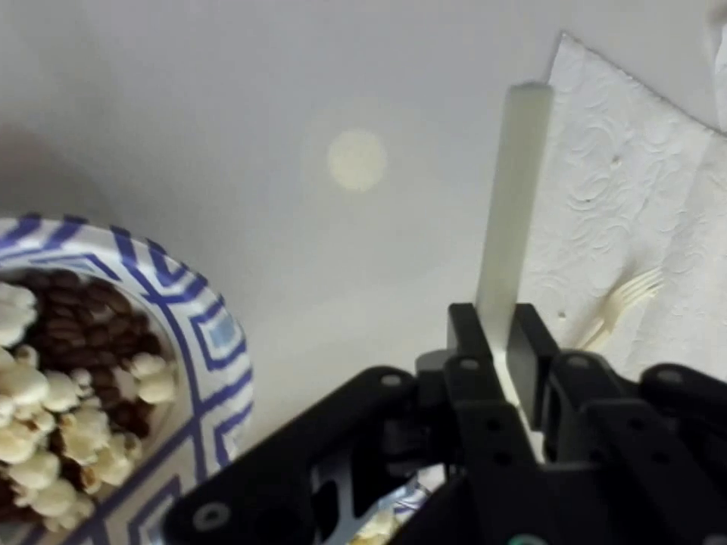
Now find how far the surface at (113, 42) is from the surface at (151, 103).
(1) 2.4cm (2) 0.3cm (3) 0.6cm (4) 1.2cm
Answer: 1
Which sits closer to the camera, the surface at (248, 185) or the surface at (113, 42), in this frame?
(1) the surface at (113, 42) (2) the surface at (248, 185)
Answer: 1
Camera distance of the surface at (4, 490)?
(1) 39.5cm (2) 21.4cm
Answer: 2
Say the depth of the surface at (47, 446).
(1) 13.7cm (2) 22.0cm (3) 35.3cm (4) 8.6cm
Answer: 2
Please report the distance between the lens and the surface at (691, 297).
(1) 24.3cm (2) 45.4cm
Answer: 2
